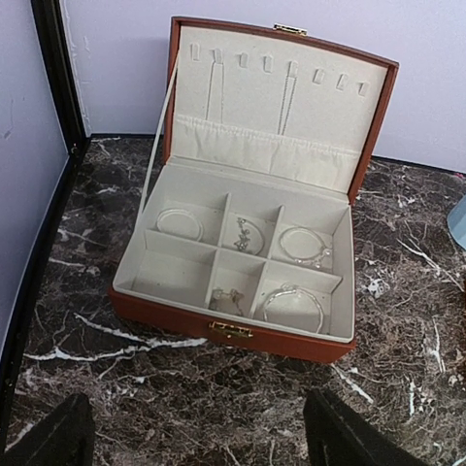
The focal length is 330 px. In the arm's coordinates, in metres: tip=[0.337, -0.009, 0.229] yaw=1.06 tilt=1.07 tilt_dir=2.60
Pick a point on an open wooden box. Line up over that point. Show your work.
Open wooden box: pixel (230, 335)
Spot straight below the gripper: (186, 438)
Offset right in the image ≈ 0.040 m
Offset up in the image ≈ 0.092 m
Image right, in the arm's axes = (cos(yaw), sin(yaw)) = (cos(1.06), sin(1.06)) = (0.489, 0.872)
Image up, in the arm's axes = (-sin(yaw), cos(yaw)) = (-0.872, 0.489)
Move = offset right · image right + offset up · image up = 0.040 · (0.489, 0.872) + 0.092 · (-0.872, 0.489) = (-0.061, 0.080) m
Goal = tip + move = (0.337, -0.009) + (-0.061, 0.080) = (0.276, 0.071) m
Length of the move = √((-0.061)² + 0.080²) = 0.101 m
Lined up to begin with (within 0.02 m)? 0.101 ≥ 0.02, so no
